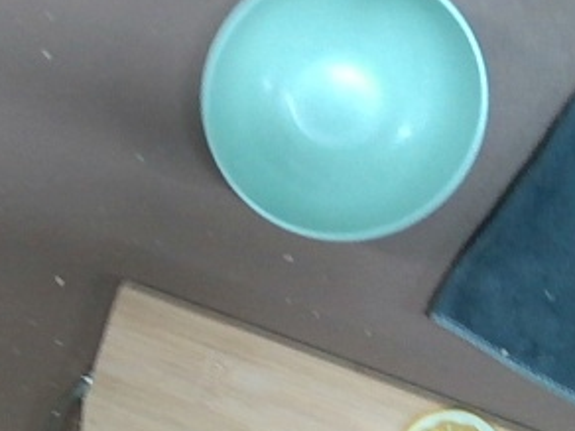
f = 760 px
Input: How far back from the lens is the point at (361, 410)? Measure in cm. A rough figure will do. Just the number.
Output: 44
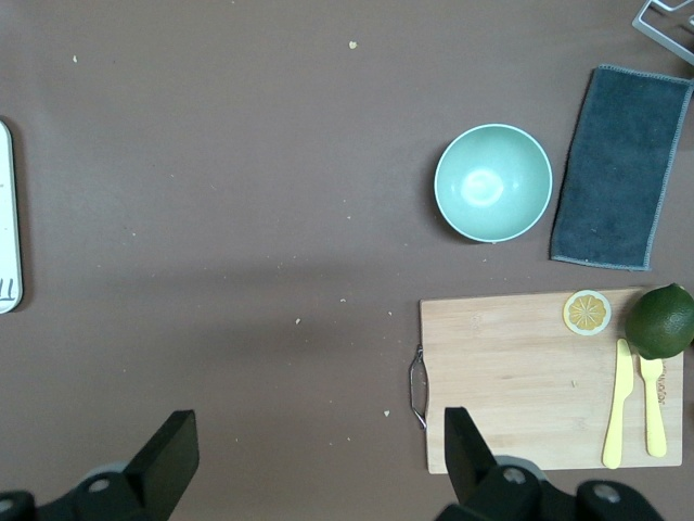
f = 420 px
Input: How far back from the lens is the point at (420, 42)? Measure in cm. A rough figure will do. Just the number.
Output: 51
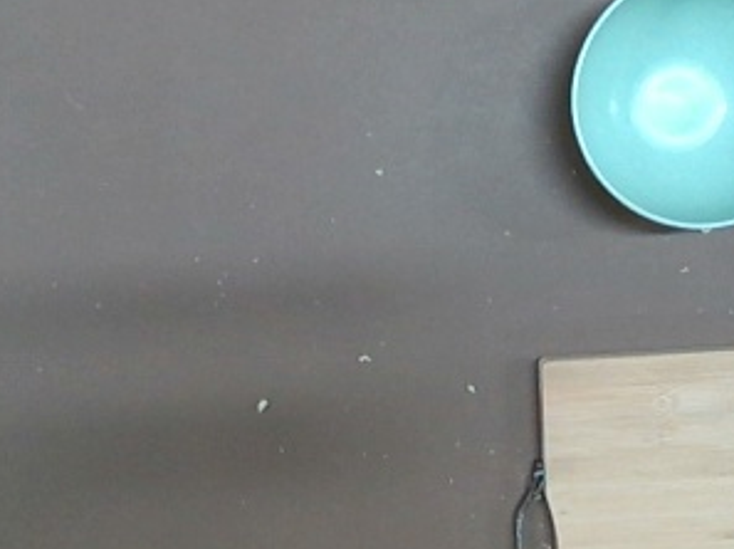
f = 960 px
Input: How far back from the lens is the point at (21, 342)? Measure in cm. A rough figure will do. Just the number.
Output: 57
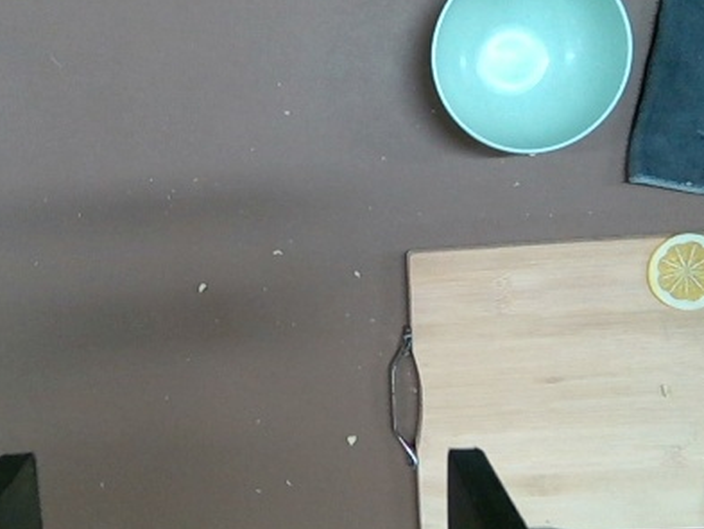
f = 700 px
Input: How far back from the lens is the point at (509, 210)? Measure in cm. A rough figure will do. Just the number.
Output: 54
